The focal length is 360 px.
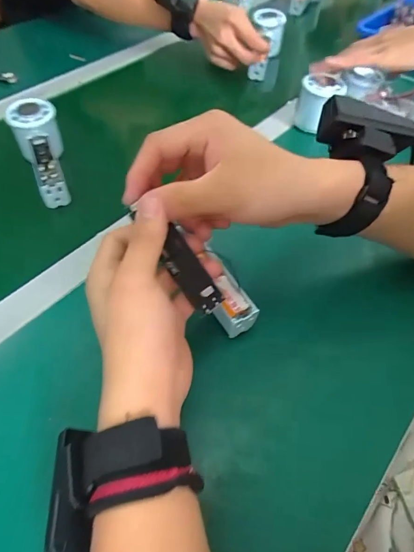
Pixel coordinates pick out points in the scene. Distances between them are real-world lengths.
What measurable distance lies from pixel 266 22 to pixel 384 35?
290 mm

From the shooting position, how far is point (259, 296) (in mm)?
372

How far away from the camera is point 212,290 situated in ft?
0.84

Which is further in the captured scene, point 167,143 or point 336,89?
point 336,89

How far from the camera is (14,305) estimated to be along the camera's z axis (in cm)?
33.7

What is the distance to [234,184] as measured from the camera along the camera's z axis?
234 mm

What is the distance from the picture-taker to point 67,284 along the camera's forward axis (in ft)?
1.20

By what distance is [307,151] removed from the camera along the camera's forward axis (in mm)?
545

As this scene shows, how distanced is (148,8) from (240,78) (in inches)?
8.24

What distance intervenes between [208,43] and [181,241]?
1.603 feet

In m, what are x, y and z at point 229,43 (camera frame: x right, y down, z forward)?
(0.034, -0.352, 0.571)

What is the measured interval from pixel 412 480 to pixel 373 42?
50.0 centimetres

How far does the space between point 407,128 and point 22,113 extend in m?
0.42

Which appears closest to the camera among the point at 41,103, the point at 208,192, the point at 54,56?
the point at 208,192

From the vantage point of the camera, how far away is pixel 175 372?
0.697 feet

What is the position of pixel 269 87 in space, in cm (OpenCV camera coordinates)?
(12.4, -37.5, 74.7)

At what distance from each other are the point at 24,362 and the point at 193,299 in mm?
163

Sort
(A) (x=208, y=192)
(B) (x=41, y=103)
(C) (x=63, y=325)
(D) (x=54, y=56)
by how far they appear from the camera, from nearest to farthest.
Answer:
(A) (x=208, y=192), (C) (x=63, y=325), (B) (x=41, y=103), (D) (x=54, y=56)

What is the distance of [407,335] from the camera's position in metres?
0.34

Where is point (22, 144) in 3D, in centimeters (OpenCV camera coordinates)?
(-23.4, -16.6, 45.9)

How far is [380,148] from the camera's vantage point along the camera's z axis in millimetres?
275

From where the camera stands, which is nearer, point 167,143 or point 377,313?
point 167,143

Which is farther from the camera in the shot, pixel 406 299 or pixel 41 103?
pixel 41 103
